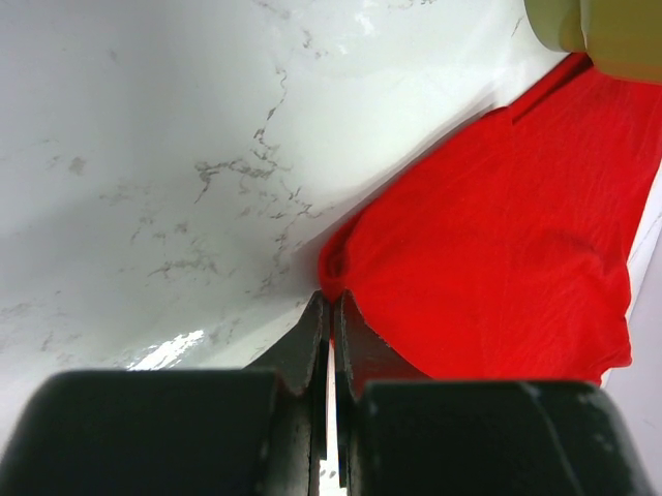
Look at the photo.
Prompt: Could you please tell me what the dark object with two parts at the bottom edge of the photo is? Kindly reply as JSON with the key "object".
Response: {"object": "gripper"}

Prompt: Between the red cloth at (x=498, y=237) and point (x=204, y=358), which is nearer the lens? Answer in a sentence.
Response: Point (x=204, y=358) is closest.

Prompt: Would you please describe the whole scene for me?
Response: A piece of bright red fabric lies on a pale, glossy surface with grey, marble-like veins. The dark jaws of a gripper reach in from the bottom edge, with their tips at one corner of the fabric. Part of a smooth olive-green object shows in the top right corner.

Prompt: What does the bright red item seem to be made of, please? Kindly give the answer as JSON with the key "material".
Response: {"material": "fabric"}

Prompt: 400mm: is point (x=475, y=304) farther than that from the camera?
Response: no

